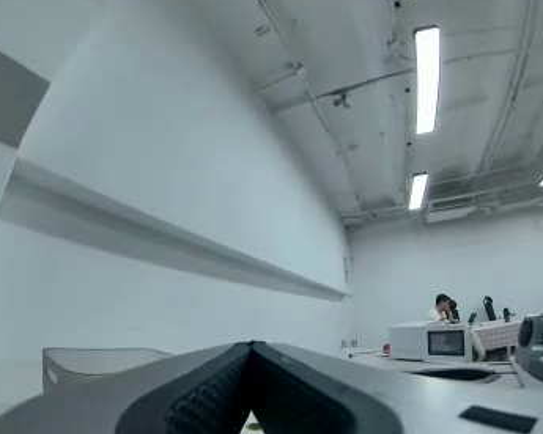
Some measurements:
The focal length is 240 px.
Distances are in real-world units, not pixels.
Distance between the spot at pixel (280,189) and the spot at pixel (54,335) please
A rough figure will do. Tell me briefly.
Straight line: 1.8m.
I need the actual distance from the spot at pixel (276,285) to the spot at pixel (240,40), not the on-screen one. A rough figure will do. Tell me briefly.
I get 2.0m.
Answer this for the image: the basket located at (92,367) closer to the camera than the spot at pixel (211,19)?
yes
